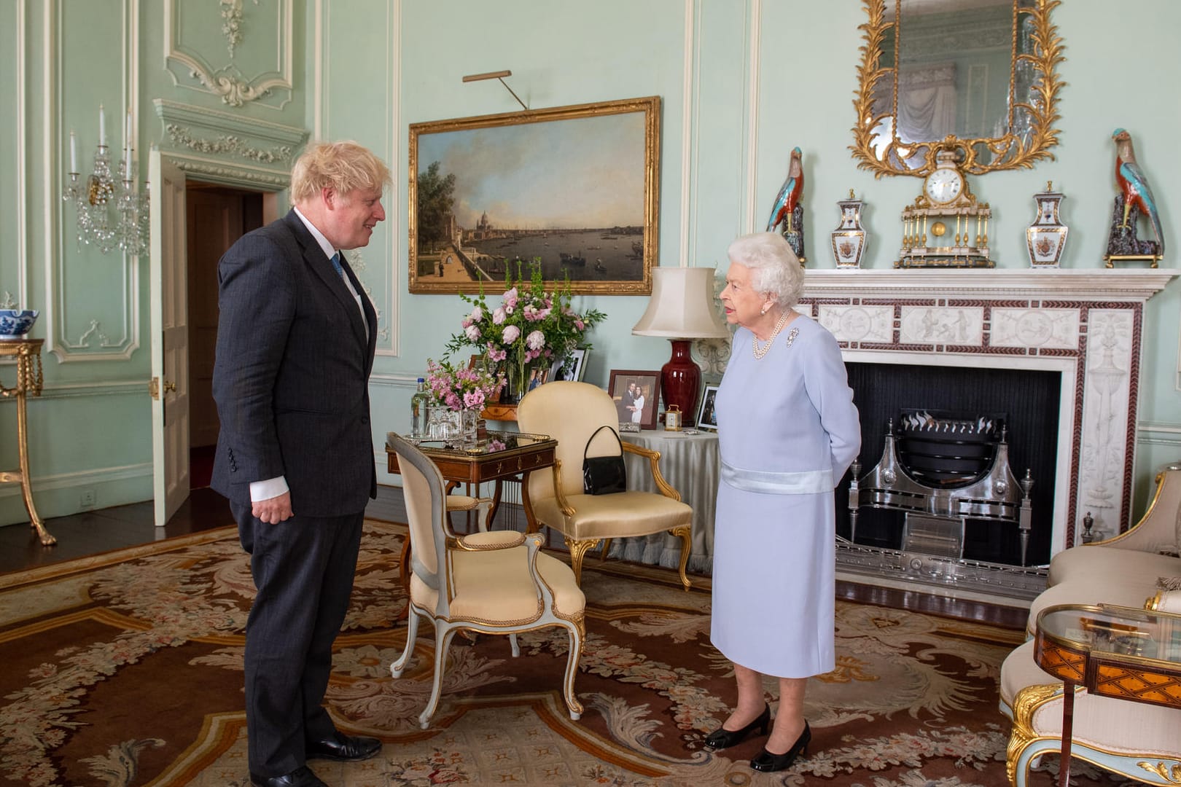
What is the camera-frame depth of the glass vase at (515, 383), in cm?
578.9
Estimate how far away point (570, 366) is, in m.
5.969
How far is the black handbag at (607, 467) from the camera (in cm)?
448.8
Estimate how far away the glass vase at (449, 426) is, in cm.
400.4
